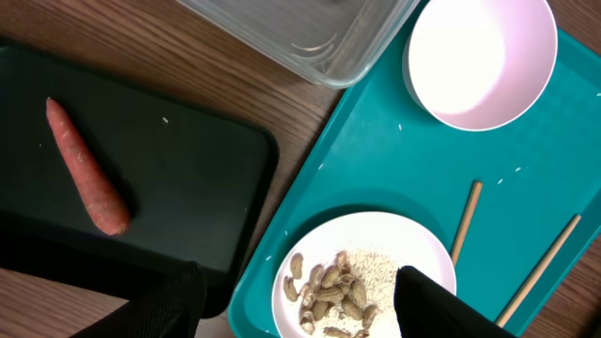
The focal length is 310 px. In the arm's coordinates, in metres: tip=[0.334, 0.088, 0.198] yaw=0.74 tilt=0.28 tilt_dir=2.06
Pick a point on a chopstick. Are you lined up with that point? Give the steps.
Chopstick: at (532, 278)
Spot straight below the gripper: (285, 167)
Offset right in the picture: about 0.268 m
Offset up in the picture: about -0.123 m
Picture right, in the arm's axes = (cos(yaw), sin(yaw)) = (cos(0.74), sin(0.74)) = (0.738, 0.674)
Picture up, in the arm's axes = (-sin(yaw), cos(yaw)) = (-0.674, 0.738)
Move = offset right * picture right + offset up * picture up = 0.268 * (0.738, 0.674) + (-0.123) * (-0.674, 0.738) = (0.281, 0.090) m
Goal = tip + move = (0.334, 0.088) + (0.281, 0.090) = (0.615, 0.178) m
Distance to move = sqrt(0.281^2 + 0.090^2) = 0.295 m
Lined up (within 0.02 m)? 0.295 >= 0.02, so no
